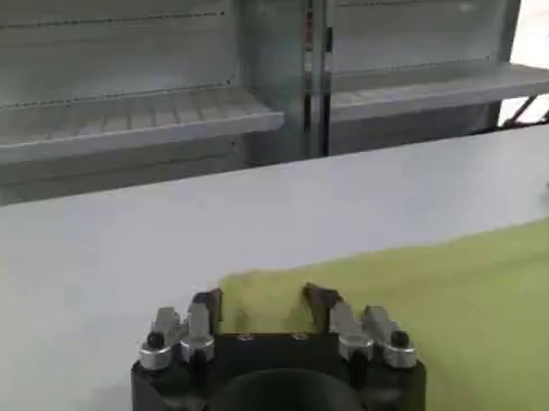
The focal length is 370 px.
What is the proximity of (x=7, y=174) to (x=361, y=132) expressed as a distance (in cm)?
117.9

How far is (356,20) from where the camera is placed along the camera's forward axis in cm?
121.3

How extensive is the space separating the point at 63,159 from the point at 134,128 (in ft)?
1.464

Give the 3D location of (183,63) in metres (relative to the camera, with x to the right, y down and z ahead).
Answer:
(-0.277, -0.433, 1.107)

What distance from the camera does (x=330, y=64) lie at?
771 mm

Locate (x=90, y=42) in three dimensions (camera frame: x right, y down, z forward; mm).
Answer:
(-521, -459, 1000)

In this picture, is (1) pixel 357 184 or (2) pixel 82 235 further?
(1) pixel 357 184

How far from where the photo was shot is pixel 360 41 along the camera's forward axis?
1.251 meters

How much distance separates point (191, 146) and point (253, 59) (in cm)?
34.1

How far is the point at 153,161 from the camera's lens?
1.171 meters

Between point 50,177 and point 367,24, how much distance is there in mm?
1122

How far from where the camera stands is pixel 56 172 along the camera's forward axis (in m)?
1.087

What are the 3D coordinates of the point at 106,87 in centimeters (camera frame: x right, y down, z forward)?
(-49.8, -35.0, 105.7)

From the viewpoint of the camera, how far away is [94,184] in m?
1.142

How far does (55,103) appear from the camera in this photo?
1001 millimetres

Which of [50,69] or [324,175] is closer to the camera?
[324,175]

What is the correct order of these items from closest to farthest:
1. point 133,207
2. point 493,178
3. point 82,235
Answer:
point 82,235 → point 133,207 → point 493,178

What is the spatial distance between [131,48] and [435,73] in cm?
92.6

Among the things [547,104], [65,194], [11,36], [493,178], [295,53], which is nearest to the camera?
[493,178]

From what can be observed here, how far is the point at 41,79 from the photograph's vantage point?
996 millimetres

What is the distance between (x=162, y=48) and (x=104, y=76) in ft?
0.623

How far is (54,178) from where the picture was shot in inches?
42.94

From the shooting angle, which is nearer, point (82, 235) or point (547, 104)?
point (82, 235)
